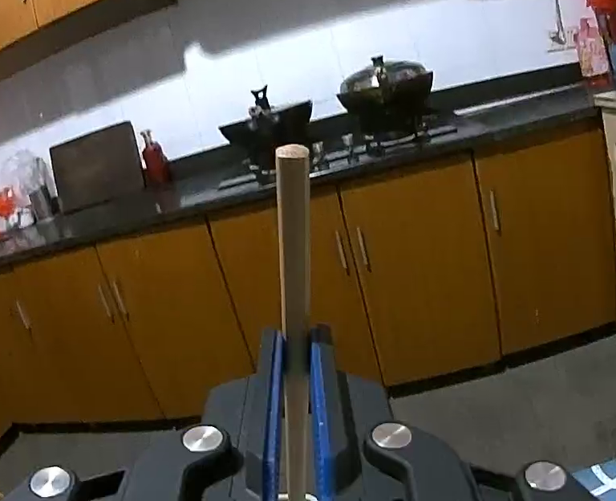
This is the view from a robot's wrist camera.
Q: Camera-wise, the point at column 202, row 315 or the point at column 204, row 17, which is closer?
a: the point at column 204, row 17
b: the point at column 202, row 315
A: b
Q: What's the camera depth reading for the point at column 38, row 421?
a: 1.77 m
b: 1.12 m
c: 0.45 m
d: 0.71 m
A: a
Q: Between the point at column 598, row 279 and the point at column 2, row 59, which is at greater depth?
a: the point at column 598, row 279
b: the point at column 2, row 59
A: b
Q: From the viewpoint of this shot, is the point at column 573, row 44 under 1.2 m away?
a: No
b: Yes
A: a
